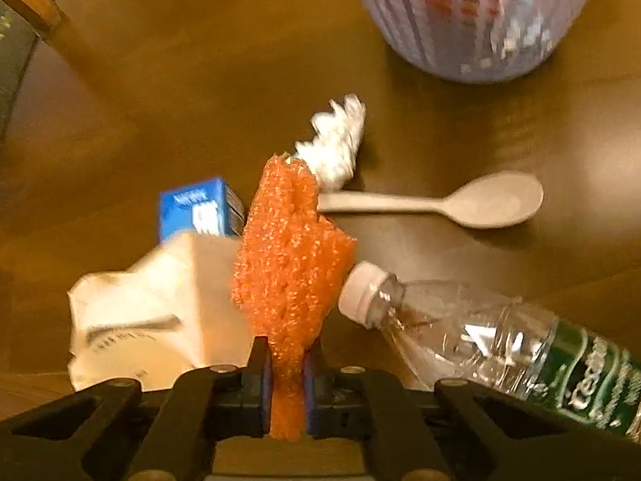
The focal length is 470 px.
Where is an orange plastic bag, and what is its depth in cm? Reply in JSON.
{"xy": [293, 262], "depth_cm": 13.8}
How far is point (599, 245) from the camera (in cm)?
24.2
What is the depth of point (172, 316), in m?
0.216
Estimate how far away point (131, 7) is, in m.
0.533
